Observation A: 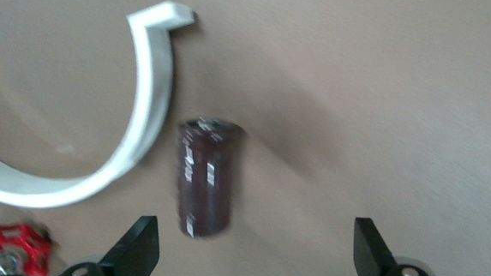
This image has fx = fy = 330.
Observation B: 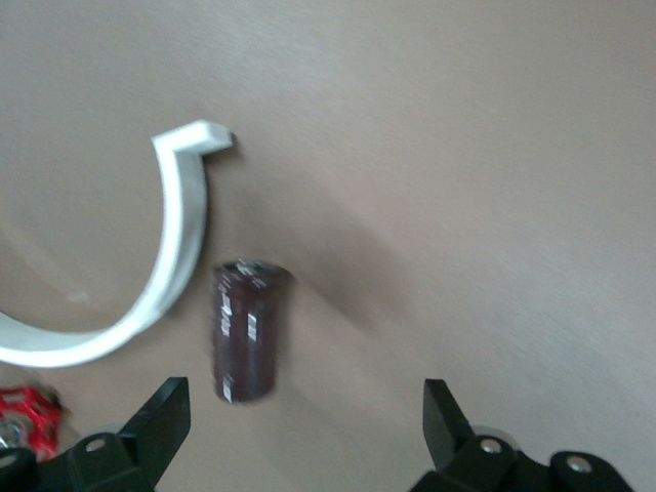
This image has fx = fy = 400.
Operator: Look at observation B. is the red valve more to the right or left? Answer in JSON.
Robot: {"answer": "left"}
